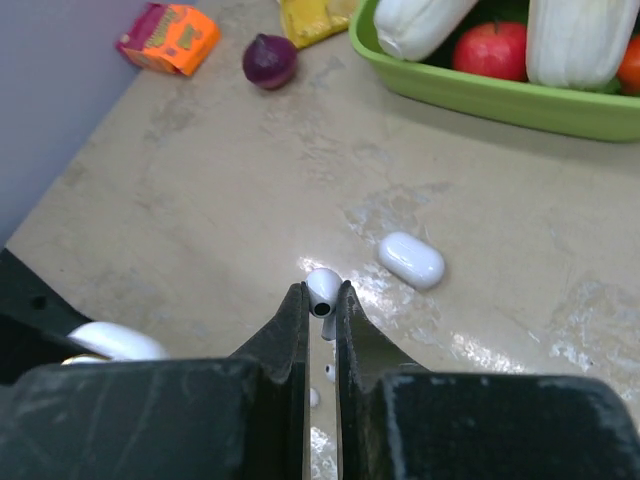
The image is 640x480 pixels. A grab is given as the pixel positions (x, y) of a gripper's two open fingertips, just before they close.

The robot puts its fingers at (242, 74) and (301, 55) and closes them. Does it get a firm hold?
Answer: Yes

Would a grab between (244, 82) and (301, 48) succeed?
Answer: Yes

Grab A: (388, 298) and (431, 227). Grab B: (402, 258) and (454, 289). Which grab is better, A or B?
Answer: A

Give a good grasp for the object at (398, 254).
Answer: [[394, 287], [430, 238]]

